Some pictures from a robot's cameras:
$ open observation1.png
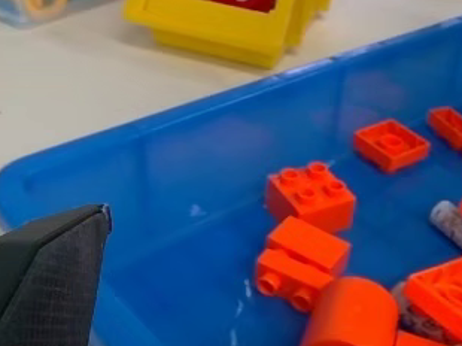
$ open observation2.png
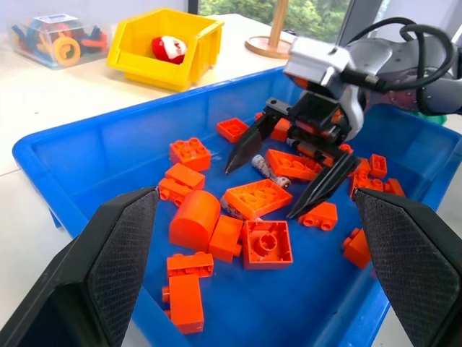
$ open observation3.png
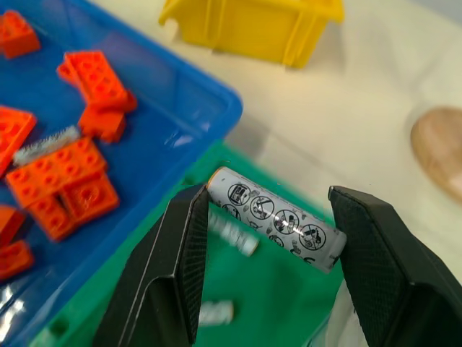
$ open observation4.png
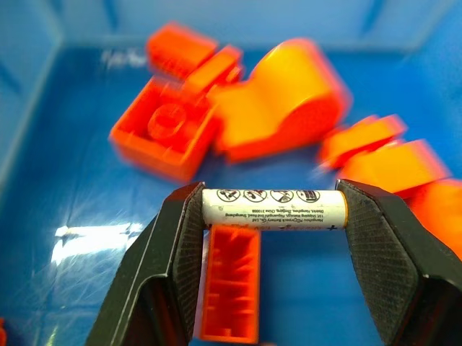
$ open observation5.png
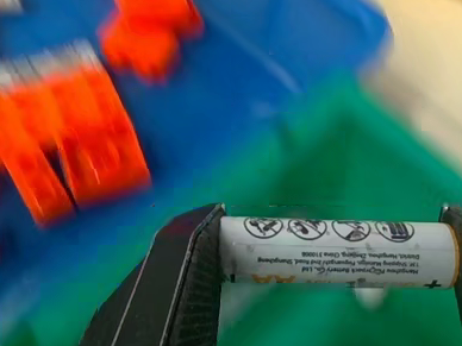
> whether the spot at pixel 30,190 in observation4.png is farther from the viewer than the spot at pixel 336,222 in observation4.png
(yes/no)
Yes.
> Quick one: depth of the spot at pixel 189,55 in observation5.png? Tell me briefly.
Around 23.7 cm.
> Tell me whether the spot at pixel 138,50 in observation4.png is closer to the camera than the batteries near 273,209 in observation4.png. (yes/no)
No.
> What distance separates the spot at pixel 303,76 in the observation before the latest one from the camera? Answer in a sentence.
That's 11.9 cm.
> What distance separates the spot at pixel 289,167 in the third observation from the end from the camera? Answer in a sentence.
Its depth is about 27.0 cm.
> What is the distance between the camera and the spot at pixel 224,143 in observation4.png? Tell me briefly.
About 12.6 cm.
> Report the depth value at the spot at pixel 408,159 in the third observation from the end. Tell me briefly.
Maybe 31.8 cm.
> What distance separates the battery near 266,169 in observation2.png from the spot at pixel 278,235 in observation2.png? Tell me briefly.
approx 8.6 cm
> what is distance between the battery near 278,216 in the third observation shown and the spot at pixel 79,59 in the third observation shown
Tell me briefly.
Just about 23.7 cm.
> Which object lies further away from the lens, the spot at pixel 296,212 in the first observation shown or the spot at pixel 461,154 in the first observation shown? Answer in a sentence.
I think the spot at pixel 461,154 in the first observation shown.
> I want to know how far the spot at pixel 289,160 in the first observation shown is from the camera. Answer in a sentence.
I'd estimate 29.6 cm.
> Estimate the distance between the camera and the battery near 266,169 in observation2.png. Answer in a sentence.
I'd say 28.2 cm.
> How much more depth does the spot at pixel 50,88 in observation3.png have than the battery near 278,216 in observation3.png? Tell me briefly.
15.8 cm farther.
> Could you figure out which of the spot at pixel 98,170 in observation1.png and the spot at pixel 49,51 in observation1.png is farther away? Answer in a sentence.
I'd go with the spot at pixel 49,51 in observation1.png.
